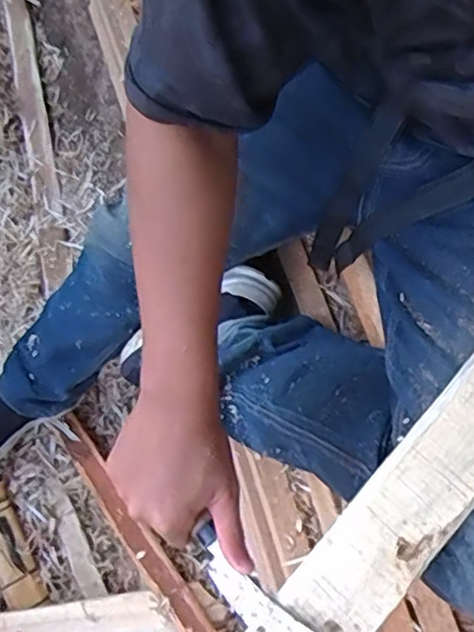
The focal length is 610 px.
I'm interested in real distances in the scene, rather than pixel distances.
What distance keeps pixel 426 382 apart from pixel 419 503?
89 millimetres

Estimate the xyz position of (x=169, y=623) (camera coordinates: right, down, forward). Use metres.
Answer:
(-0.094, 0.424, 0.899)

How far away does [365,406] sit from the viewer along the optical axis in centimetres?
53.7

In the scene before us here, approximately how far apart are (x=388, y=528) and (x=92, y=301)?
0.495 metres

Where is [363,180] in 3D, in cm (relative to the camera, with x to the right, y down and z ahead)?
(10.4, -11.2, 48.7)

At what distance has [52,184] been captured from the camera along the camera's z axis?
1160 mm

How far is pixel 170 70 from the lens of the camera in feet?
1.113

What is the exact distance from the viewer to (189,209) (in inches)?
15.65

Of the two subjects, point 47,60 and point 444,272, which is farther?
point 47,60

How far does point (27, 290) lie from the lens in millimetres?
1102

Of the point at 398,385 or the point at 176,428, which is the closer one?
the point at 176,428

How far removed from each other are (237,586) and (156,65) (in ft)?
1.131

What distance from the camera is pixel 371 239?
1.674 ft

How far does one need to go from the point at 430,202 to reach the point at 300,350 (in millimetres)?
232

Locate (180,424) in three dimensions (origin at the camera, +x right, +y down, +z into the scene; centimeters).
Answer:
(-3.9, 7.4, 43.2)

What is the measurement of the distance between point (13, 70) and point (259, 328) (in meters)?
0.915

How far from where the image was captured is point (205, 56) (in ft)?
1.052

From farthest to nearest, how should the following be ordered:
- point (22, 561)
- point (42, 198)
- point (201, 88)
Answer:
point (42, 198) > point (22, 561) > point (201, 88)

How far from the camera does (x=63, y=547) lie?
99.5 cm

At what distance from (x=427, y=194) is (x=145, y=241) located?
21.9 cm

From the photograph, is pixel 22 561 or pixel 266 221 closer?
pixel 266 221

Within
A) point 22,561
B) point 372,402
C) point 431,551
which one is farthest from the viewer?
point 22,561

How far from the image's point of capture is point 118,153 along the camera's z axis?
3.734 feet
